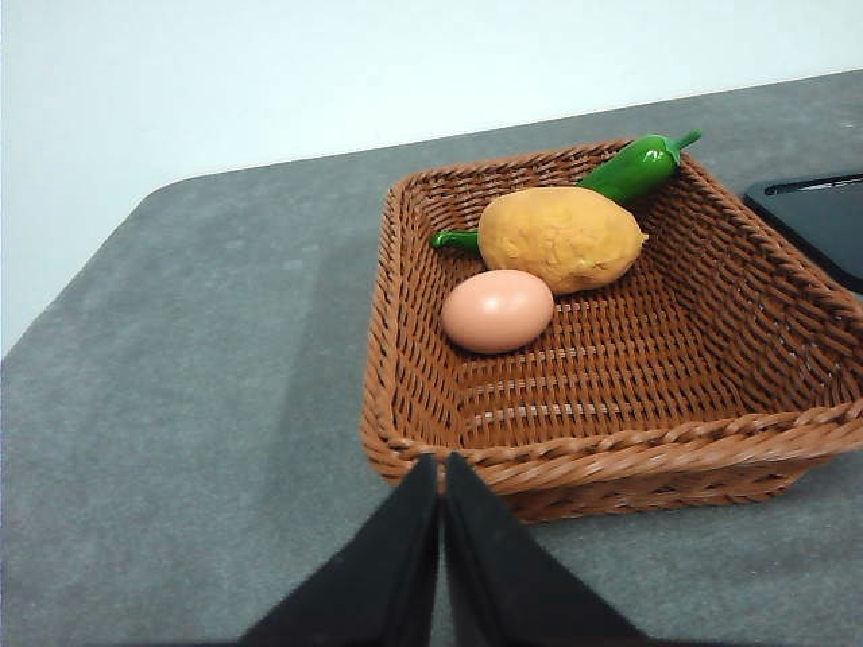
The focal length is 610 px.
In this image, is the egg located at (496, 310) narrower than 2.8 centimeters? no
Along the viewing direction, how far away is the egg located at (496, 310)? I'd estimate 31.0 centimeters.
